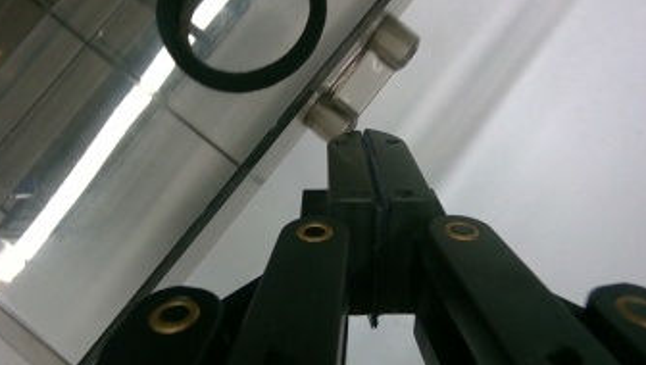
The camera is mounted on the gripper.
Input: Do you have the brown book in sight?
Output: no
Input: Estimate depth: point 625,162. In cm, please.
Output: approx. 17.8cm
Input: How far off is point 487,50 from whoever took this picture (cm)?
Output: approx. 18.8cm
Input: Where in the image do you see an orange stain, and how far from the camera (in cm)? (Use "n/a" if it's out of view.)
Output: n/a
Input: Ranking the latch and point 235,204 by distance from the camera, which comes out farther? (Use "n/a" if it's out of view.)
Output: point 235,204
